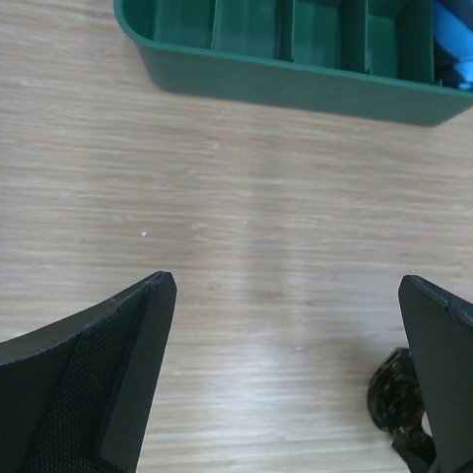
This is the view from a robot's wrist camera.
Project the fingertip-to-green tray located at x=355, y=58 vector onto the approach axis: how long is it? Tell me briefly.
Roughly 25.6 cm ahead of the tips.

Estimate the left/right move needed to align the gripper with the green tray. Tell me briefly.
From here, 5.8 cm right.

